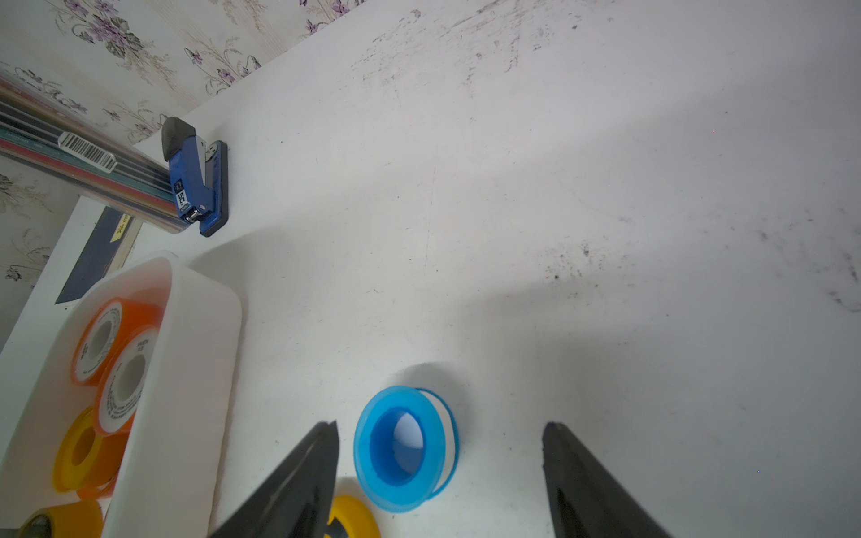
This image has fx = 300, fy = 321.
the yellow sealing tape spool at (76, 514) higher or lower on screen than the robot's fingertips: Lower
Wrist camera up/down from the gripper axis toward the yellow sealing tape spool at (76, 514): Down
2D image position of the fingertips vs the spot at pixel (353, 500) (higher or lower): Higher
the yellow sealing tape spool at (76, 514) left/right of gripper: Left
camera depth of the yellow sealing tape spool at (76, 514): 198 millimetres
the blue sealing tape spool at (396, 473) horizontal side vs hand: Left
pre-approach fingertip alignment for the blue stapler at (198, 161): Left: 289 millimetres, up: 32 millimetres
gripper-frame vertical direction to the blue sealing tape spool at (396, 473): Down
